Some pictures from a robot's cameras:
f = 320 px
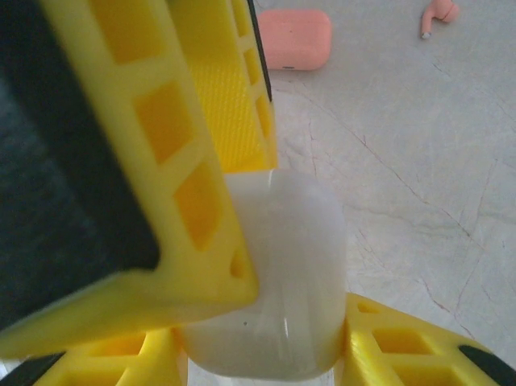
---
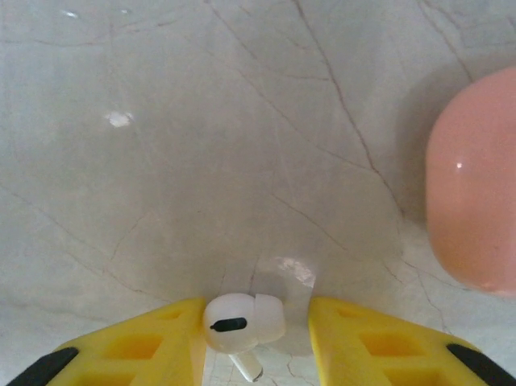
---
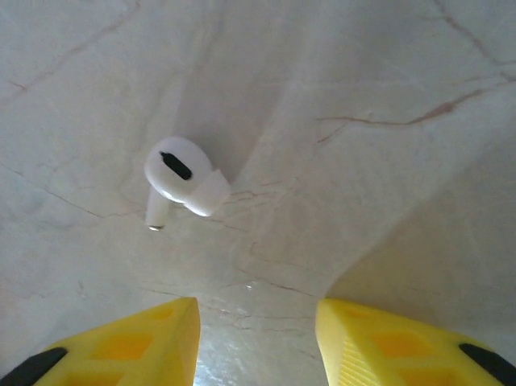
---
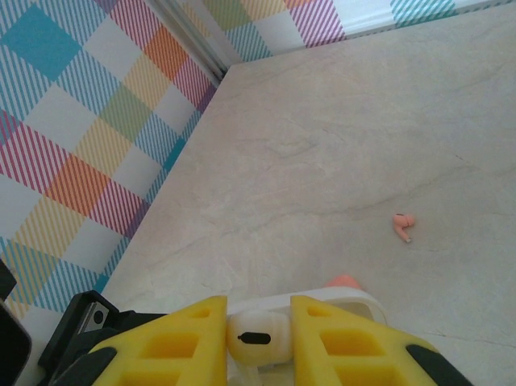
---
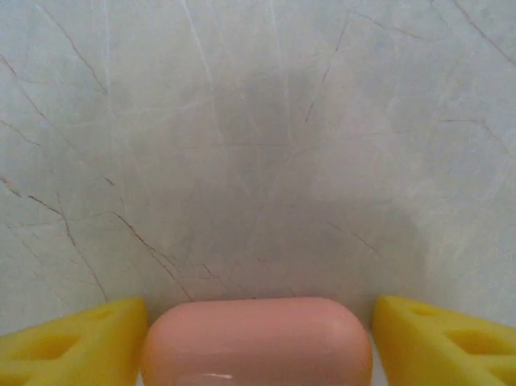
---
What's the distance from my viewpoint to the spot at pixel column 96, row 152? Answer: It's roughly 3.2 inches from the lens.
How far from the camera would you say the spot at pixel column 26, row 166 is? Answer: Somewhere near 3.3 inches.
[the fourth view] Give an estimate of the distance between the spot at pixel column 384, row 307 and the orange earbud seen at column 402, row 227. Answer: Approximately 3.5 inches.
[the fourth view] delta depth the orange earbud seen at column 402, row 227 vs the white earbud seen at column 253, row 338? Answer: 10.1 inches.
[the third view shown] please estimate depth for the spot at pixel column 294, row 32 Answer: I'd estimate 2.5 inches.
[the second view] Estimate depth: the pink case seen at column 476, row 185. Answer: Its depth is about 2.0 inches.
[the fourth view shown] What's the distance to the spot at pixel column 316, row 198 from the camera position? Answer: Estimated at 16.9 inches.
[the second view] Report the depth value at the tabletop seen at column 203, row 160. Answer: I'd say 3.0 inches.
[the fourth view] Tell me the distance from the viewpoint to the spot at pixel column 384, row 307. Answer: The spot at pixel column 384, row 307 sits about 12.5 inches away.
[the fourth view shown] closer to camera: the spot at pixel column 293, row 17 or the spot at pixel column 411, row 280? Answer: The closer one is the spot at pixel column 411, row 280.
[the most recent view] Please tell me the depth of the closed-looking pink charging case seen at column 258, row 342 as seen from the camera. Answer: I'd say 2.9 inches.
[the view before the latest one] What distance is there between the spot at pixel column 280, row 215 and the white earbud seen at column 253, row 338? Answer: Best guess: 14.4 inches.
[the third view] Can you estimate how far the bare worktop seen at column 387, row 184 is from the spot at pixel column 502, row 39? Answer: Approximately 1.2 inches.
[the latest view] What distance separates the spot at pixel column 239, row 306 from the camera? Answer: 3.2 inches, roughly.
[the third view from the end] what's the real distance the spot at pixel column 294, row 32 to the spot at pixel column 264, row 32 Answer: Roughly 0.3 inches in a straight line.
